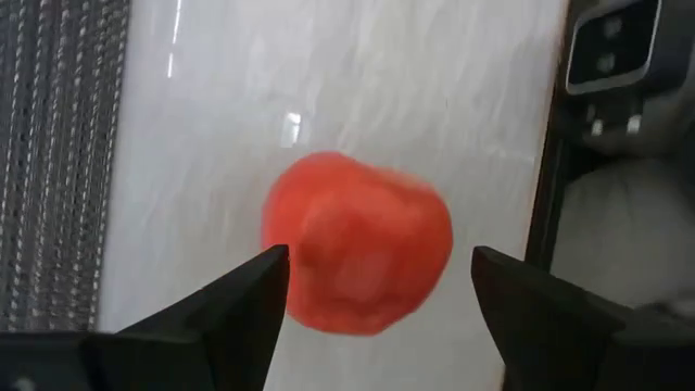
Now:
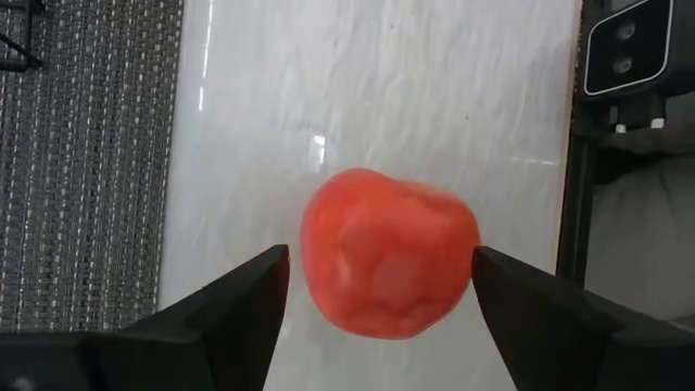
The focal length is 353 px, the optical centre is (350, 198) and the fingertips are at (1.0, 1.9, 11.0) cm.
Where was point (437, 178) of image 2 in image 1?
[412, 165]
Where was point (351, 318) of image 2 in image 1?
[312, 313]
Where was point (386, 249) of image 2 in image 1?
[353, 241]
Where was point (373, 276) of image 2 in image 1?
[337, 269]
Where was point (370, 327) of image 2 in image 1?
[333, 323]
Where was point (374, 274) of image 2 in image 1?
[338, 267]
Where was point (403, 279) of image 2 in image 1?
[369, 274]
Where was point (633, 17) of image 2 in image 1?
[620, 14]
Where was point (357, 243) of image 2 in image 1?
[323, 234]
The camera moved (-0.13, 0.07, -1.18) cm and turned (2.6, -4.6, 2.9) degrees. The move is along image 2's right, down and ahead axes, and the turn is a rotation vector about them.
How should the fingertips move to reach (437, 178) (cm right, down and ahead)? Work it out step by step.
Same point in image 1: (412, 165)
Lens distortion: small
Without the rotation = (412, 165) rotated by (-2.6, 4.6, -2.9) degrees = (440, 177)
Shift in x = 440 - 437 = 3 px, too small to triangulate
Estimated depth ≈ 20.1 cm
Right of the camera = (x - centre x) · depth / focal length = (437 - 350) · 20.1 / 353 = 5.0 cm
Down from the camera = (y - centre y) · depth / focal length = (178 - 198) · 20.1 / 353 = -1.1 cm
From the fingertips = (right, down, depth) - fingertips = (5.0, -1.1, 20.1) - (1.0, 1.9, 11.0) = (4.0, -3.0, 9.1) cm
Between the fingers? no
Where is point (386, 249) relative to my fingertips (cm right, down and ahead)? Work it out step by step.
Same point in image 1: (353, 241)
Lens distortion: small
Without the rotation = (353, 241) rotated by (-2.6, 4.6, -2.9) degrees = (384, 257)
Shift in y = 257 - 249 = 8 px, too small to triangulate
Estimated depth ≈ 11.9 cm
Right of the camera = (x - centre x) · depth / focal length = (386 - 350) · 11.9 / 353 = 1.2 cm
Down from the camera = (y - centre y) · depth / focal length = (249 - 198) · 11.9 / 353 = 1.7 cm
From the fingertips = (right, down, depth) - fingertips = (1.2, 1.7, 11.9) - (1.0, 1.9, 11.0) = (0.2, -0.2, 0.9) cm
Between the fingers? maybe
